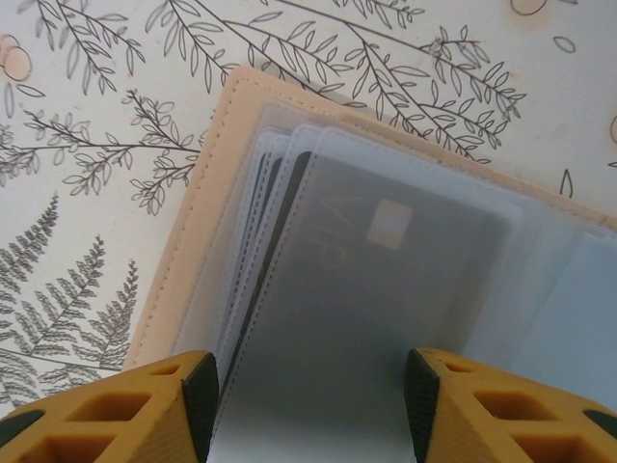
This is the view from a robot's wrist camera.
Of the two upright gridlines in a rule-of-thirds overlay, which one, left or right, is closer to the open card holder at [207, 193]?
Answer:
left
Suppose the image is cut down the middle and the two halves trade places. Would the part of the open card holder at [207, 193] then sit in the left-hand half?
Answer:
no
